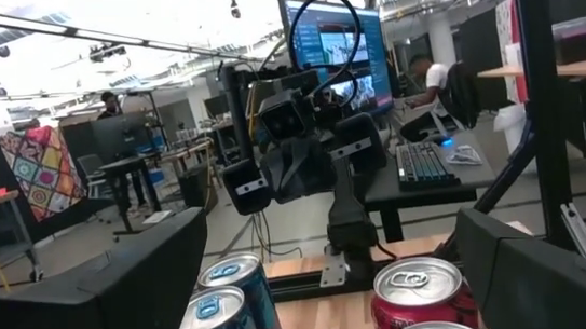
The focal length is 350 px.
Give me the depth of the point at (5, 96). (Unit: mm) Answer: 4484 millimetres or so.
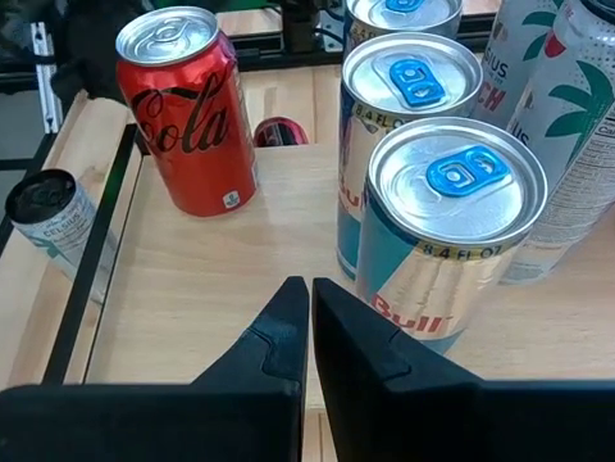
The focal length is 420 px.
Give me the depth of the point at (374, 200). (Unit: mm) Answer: 129 millimetres or so.
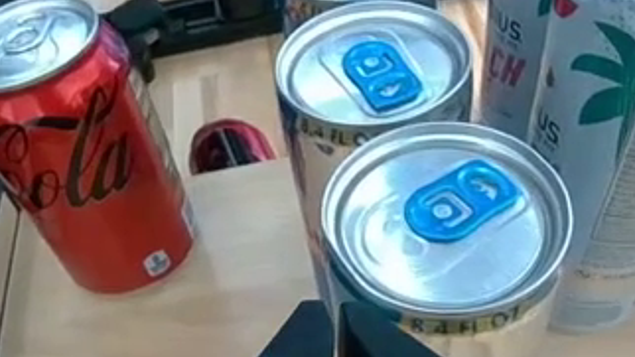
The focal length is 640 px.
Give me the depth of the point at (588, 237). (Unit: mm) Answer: 209 millimetres or so.
